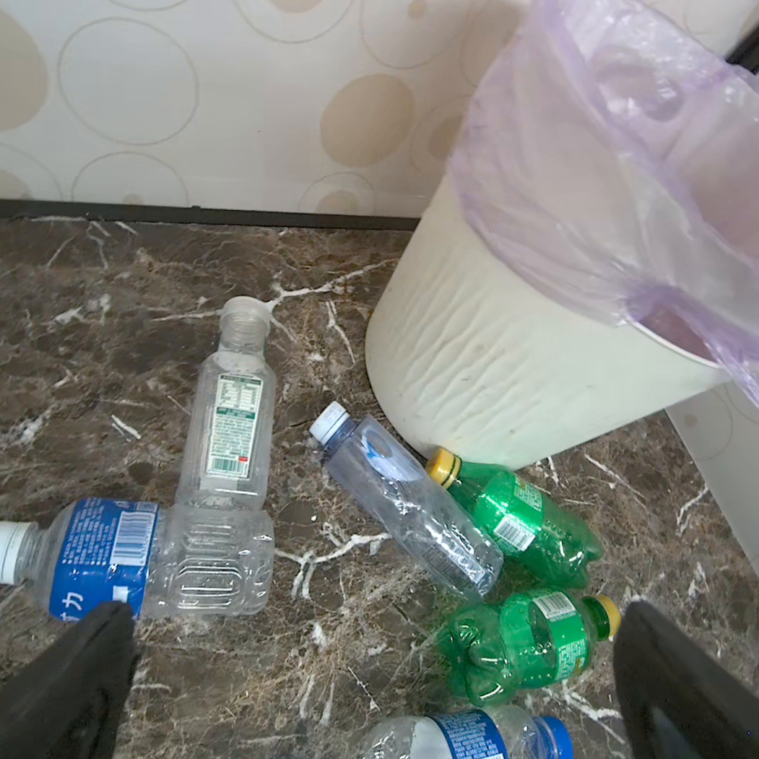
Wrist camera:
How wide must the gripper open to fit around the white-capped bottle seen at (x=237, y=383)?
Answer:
approximately 5.5 centimetres
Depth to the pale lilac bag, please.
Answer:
approximately 21.2 centimetres
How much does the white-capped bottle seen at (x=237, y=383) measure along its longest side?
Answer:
approximately 16.2 centimetres
